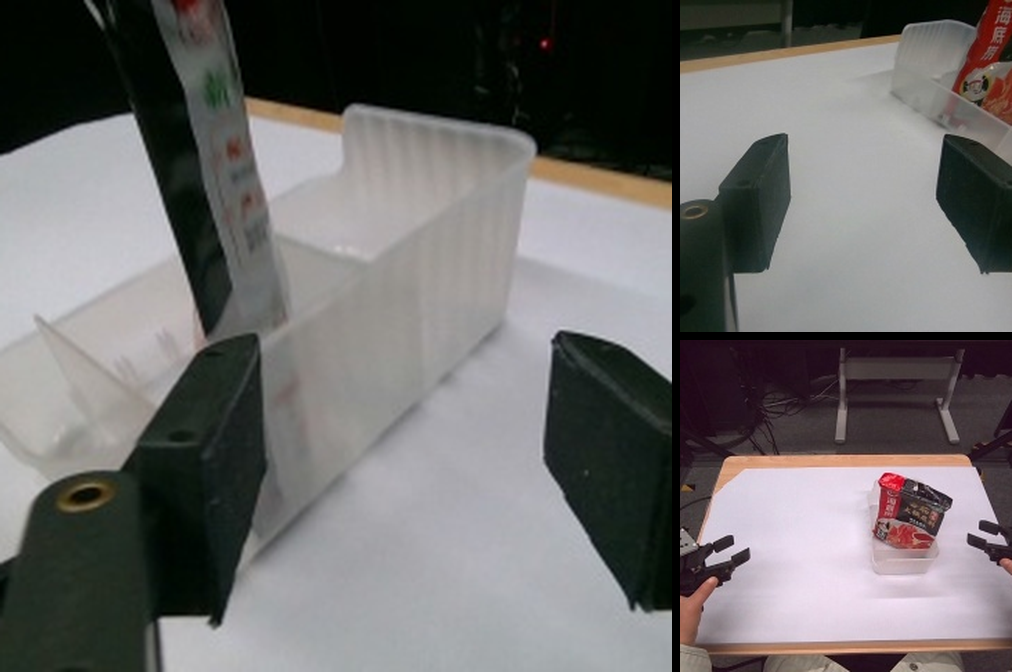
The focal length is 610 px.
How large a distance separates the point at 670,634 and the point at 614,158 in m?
1.908

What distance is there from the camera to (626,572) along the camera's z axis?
0.075 m

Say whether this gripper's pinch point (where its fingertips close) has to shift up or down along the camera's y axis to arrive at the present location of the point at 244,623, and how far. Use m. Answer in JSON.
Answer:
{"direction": "down", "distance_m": 0.092}

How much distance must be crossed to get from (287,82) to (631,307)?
4.807 feet

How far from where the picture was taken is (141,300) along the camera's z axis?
300mm

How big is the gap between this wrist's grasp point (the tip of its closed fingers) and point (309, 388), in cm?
9.4

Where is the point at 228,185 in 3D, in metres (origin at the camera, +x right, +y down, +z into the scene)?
(-0.027, -0.038, 0.156)

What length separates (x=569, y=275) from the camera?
34.2cm

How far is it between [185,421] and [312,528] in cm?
17.2

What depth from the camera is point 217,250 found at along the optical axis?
0.522 feet

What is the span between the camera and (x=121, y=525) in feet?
0.202

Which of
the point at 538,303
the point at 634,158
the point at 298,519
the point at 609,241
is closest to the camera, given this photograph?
the point at 298,519

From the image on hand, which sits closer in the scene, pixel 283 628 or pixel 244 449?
pixel 244 449

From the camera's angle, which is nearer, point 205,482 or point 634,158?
point 205,482

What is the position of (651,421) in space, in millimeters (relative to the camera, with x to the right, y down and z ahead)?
(37, 10, 70)

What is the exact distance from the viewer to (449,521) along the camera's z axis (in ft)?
0.753

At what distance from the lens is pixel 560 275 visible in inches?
13.50

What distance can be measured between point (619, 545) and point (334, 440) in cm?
15.8

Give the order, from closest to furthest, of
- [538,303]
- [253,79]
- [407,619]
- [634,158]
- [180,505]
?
[180,505] → [407,619] → [538,303] → [253,79] → [634,158]

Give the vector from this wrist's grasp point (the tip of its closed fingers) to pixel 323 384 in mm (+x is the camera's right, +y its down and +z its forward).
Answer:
(-16, 10, 97)

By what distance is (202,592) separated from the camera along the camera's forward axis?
73 mm

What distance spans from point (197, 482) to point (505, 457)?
7.95 inches

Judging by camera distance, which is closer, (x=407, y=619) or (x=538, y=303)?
(x=407, y=619)

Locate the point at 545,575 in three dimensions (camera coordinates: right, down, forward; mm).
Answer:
(73, 83, 209)

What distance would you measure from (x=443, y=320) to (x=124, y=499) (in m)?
0.206

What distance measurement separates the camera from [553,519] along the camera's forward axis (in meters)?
0.225

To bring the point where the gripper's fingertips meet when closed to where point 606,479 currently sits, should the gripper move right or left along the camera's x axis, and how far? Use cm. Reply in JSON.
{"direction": "right", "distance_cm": 2.4}
